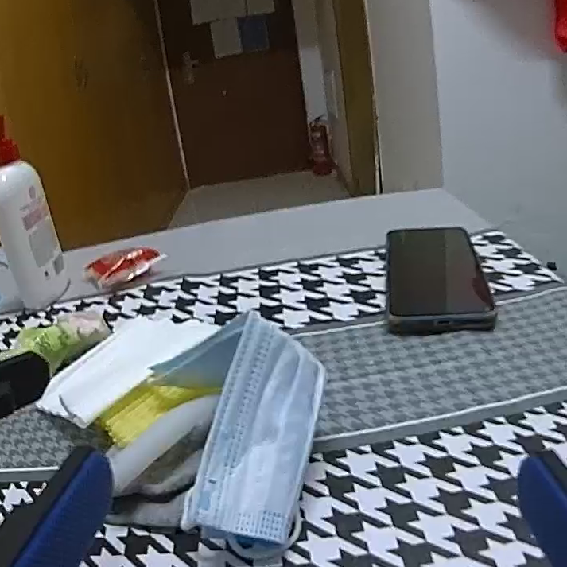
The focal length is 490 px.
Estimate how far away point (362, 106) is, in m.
2.629
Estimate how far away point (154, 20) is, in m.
3.112
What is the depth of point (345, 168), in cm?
317.8
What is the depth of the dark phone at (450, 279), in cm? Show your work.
Real span: about 7.6 cm
Opposite edges: (387, 282), (485, 278)
Span in pixels = sqrt((485 - 387)^2 + (282 - 278)^2) = 98 px
Depth = focal length * real span / span in pixels = 490 * 7.6 / 98 = 38.0 cm
